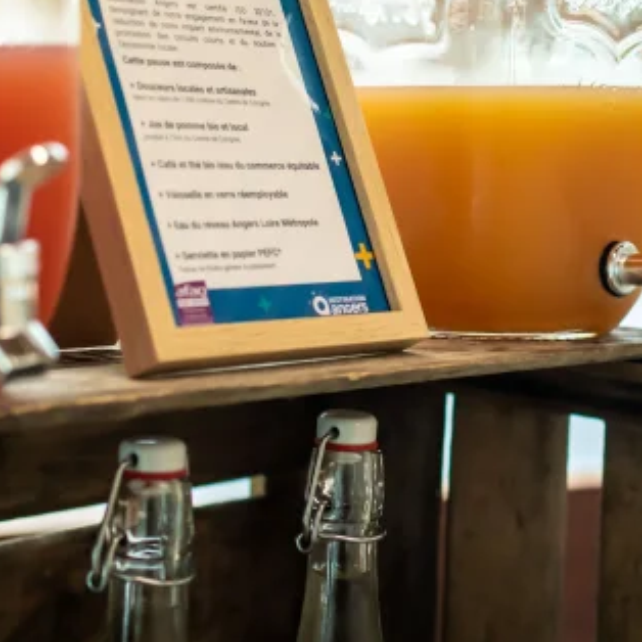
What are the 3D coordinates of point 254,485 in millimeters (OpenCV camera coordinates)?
(-42, 105, 1061)

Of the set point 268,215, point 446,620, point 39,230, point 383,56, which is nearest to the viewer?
point 39,230

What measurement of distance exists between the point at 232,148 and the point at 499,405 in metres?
0.36

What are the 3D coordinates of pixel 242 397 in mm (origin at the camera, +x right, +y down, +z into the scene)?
(-31, 30, 652)

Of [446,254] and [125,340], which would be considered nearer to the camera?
[125,340]

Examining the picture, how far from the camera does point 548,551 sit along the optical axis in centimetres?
103

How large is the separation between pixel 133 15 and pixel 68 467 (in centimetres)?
29

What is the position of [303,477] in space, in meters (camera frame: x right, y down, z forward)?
(-0.01, 0.10, 1.05)

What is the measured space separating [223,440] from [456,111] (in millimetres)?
298

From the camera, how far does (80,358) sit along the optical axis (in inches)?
29.1

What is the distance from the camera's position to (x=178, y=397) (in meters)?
0.63

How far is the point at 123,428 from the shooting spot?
3.07 ft

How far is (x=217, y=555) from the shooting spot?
40.6 inches

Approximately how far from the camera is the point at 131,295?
661mm

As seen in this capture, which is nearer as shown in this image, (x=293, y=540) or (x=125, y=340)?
(x=125, y=340)

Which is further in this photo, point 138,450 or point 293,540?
point 293,540

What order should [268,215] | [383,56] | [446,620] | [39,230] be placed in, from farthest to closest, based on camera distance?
[446,620] → [383,56] → [268,215] → [39,230]

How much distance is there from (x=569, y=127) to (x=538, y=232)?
54mm

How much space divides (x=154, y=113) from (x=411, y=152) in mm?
164

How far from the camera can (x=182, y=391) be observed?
633mm

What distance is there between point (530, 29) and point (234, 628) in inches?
17.2

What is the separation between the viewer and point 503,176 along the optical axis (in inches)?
31.5

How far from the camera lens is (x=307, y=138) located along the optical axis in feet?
2.51
